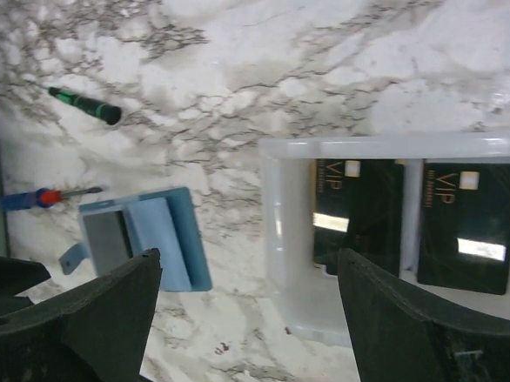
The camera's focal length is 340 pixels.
Question: If you stood where the camera is, facing the same way, which way, right or left, would you turn your head to look straight at the thin credit card at (470, 204)?
1: right
2: left
Answer: 1

Question: Would it be wrong to say the thin credit card at (470, 204) is in the right half of the picture?
1: no
2: yes
Answer: 1

